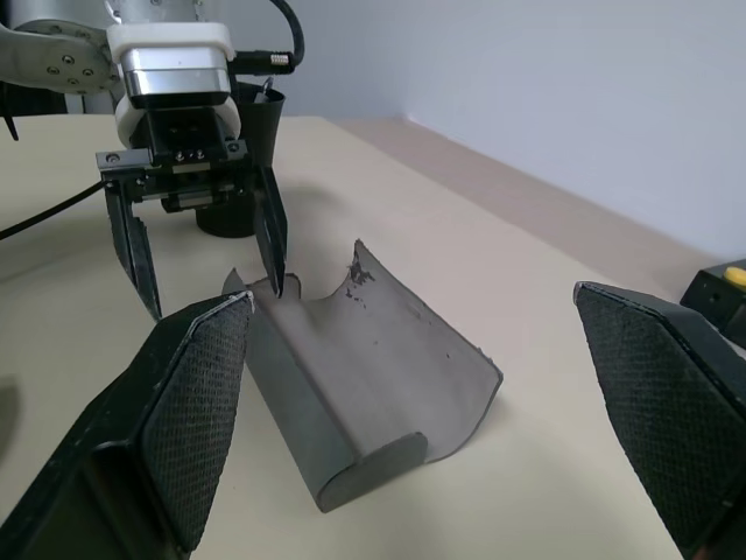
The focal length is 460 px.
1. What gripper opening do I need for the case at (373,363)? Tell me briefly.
The breadth of the case at (373,363) is about 11.9 cm.
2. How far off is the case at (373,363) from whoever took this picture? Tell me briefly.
The z-distance from the camera to the case at (373,363) is 29.2 cm.
